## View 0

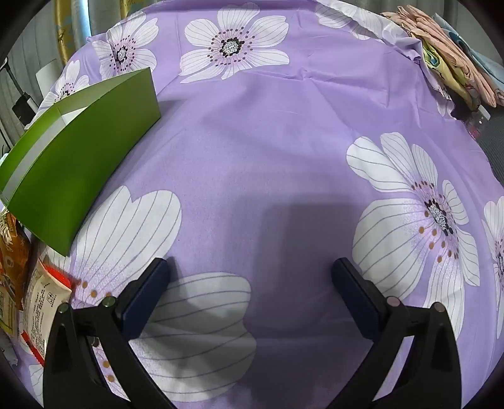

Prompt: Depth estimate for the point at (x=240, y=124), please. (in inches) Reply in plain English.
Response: The distance from the camera to the point at (x=240, y=124) is 6.8 inches.

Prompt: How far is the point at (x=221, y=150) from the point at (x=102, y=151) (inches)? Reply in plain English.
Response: The distance of the point at (x=221, y=150) from the point at (x=102, y=151) is about 4.3 inches.

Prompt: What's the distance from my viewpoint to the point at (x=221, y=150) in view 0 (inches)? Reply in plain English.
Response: The point at (x=221, y=150) in view 0 is at a depth of 6.0 inches.

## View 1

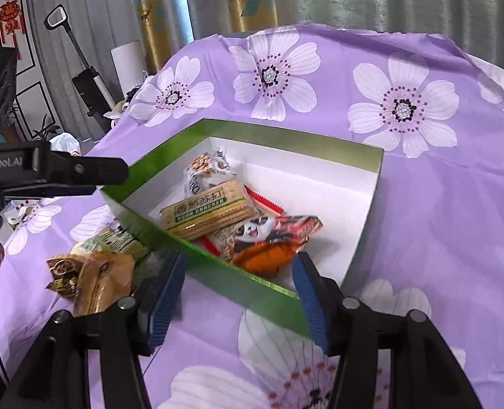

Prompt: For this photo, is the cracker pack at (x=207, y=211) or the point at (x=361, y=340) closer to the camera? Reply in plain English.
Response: Between the point at (x=361, y=340) and the cracker pack at (x=207, y=211), the nearer to the camera turns out to be the point at (x=361, y=340).

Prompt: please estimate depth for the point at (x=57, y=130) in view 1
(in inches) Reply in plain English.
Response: Measured from the camera, the point at (x=57, y=130) in view 1 is 66.2 inches away.

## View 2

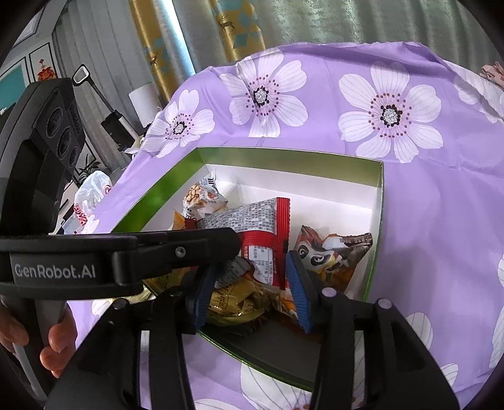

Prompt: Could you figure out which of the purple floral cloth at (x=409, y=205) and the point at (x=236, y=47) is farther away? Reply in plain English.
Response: Ranking the purple floral cloth at (x=409, y=205) and the point at (x=236, y=47) by depth, the farther comes out as the point at (x=236, y=47).

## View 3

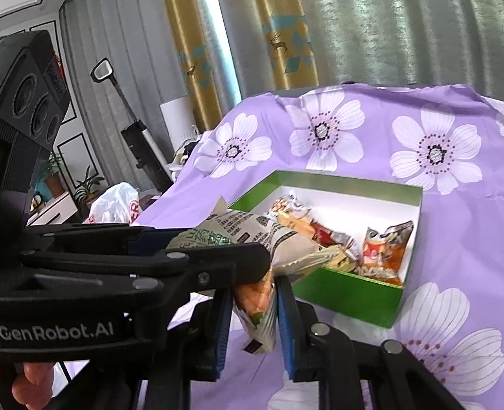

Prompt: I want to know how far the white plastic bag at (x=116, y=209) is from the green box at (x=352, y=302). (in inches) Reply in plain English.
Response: Between the white plastic bag at (x=116, y=209) and the green box at (x=352, y=302), the distance is 33.9 inches.

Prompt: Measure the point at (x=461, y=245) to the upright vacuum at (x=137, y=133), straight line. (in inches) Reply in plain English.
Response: As the crow flies, the point at (x=461, y=245) to the upright vacuum at (x=137, y=133) is 58.9 inches.

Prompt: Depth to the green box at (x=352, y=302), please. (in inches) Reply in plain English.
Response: The camera sees the green box at (x=352, y=302) at a depth of 8.4 inches.

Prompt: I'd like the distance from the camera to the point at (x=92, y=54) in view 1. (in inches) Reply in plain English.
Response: The point at (x=92, y=54) in view 1 sits 42.8 inches from the camera.

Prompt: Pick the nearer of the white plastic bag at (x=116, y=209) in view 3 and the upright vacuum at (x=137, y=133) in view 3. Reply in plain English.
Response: Checking the white plastic bag at (x=116, y=209) in view 3 against the upright vacuum at (x=137, y=133) in view 3, the one with less depth is the white plastic bag.

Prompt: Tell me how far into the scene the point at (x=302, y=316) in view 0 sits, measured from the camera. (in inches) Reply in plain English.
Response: Looking through the camera, the point at (x=302, y=316) in view 0 is about 3.5 inches away.

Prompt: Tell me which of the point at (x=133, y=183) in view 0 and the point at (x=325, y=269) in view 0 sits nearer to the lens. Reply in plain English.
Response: When the point at (x=133, y=183) in view 0 and the point at (x=325, y=269) in view 0 are compared by distance to the camera, the closer is the point at (x=325, y=269) in view 0.

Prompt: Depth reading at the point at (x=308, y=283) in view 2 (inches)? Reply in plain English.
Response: Measured from the camera, the point at (x=308, y=283) in view 2 is 3.2 inches away.

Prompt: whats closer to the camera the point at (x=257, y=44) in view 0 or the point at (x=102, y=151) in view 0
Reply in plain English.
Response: Looking at the point at (x=257, y=44) in view 0 and the point at (x=102, y=151) in view 0, the camera sits closer to the point at (x=102, y=151) in view 0.

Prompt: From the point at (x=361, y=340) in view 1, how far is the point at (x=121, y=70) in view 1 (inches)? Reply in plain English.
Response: Measured in 3D, the distance from the point at (x=361, y=340) in view 1 to the point at (x=121, y=70) in view 1 is 49.9 inches.

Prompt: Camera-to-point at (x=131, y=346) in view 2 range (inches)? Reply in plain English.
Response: The image puts the point at (x=131, y=346) in view 2 at a depth of 1.8 inches.

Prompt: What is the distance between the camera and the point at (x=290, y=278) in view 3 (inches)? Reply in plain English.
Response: From where the picture was taken, the point at (x=290, y=278) in view 3 is about 4.5 inches away.

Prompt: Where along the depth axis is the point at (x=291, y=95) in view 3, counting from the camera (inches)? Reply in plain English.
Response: Looking through the camera, the point at (x=291, y=95) in view 3 is about 24.4 inches away.

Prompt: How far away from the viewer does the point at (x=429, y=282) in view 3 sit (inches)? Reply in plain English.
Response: The range from the camera to the point at (x=429, y=282) in view 3 is 8.8 inches.

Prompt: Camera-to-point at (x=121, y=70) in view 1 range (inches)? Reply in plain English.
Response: Relative to the camera, the point at (x=121, y=70) in view 1 sits at a depth of 35.3 inches.

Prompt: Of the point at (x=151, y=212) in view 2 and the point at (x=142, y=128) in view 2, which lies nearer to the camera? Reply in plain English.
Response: Of the two, the point at (x=151, y=212) in view 2 and the point at (x=142, y=128) in view 2, the one nearest the camera is the point at (x=151, y=212) in view 2.

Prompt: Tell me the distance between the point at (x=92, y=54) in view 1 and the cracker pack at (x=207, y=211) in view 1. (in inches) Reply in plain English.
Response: Measured point to point, the point at (x=92, y=54) in view 1 and the cracker pack at (x=207, y=211) in view 1 are 64.8 inches apart.

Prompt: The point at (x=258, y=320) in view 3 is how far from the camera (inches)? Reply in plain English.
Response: The point at (x=258, y=320) in view 3 has a depth from the camera of 3.8 inches.

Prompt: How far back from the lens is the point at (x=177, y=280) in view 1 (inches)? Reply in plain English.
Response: The camera is separated from the point at (x=177, y=280) in view 1 by 3.9 inches.

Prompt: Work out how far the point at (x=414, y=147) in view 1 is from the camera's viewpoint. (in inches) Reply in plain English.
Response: Measured from the camera, the point at (x=414, y=147) in view 1 is 13.2 inches away.

